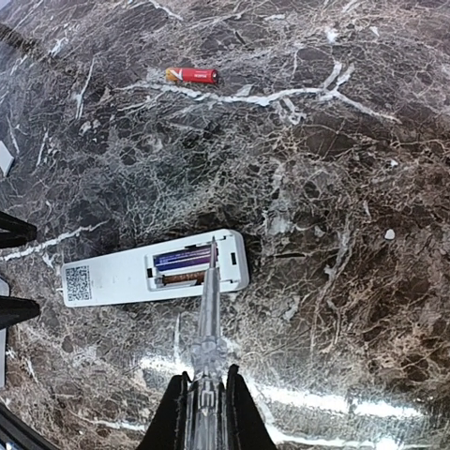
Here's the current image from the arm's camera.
### Looking at this photo's reflection in a mirror, which side of the picture is the remote on, right or left?
right

### If the wrist rolled 180 degrees so the camera is upside down, would the remote show up to the left or right of the red battery at (191, 76)?
right

### A scanner reads this picture one horizontal line at a time, beginning with the bottom line. Which of the remote or the red battery at (191, 76) does it reach first?
the remote

